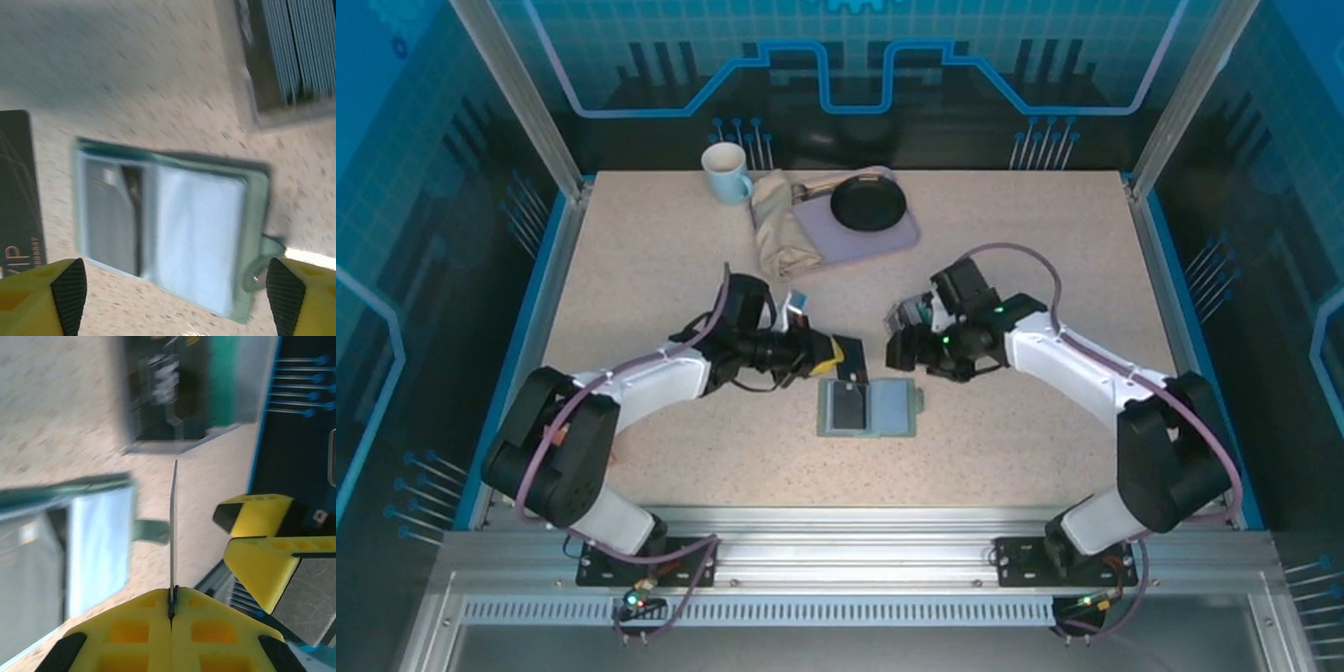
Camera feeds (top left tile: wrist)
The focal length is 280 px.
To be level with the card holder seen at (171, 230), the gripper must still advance 81 mm.
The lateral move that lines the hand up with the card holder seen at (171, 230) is 2 mm left.
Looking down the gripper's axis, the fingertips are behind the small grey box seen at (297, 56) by 79 mm.
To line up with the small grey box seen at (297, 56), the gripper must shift right.
